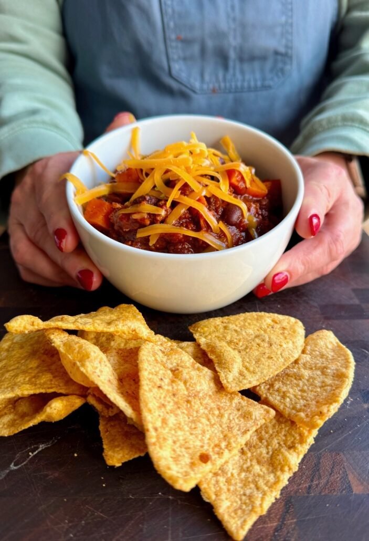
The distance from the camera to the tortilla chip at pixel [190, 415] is 372 mm.
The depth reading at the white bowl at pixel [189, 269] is 400 mm.
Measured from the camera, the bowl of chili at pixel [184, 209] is 410 mm away.
